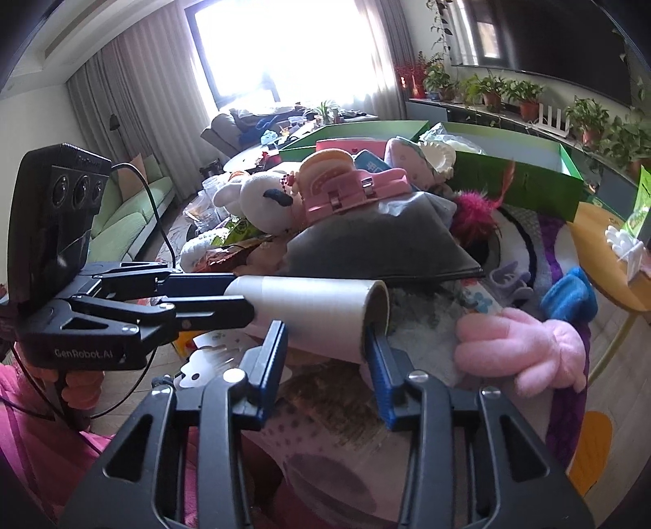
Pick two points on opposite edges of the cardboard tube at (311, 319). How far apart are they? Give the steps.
Actual span ≈ 7.1 cm
Opposite edges: (255, 317), (388, 322)
Span in the image = √((388 − 255)² + (322 − 317)²) = 133 px
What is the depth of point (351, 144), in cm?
30.0
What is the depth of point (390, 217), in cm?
16.3
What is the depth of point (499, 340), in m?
0.119
